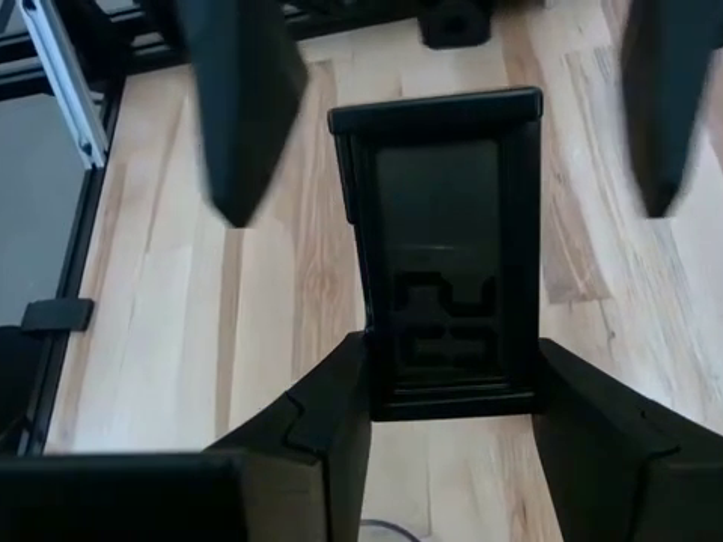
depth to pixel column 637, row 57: 8.3 cm
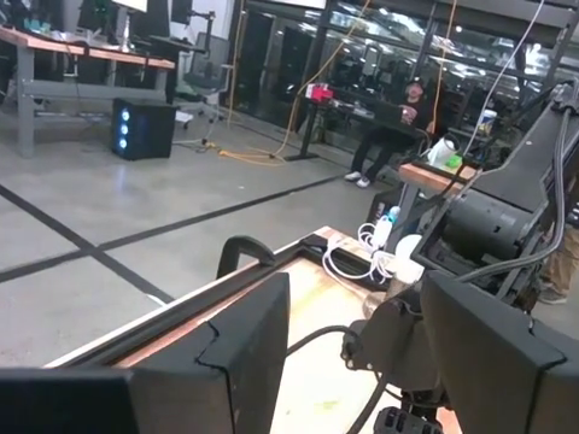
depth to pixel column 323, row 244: 82.0 cm
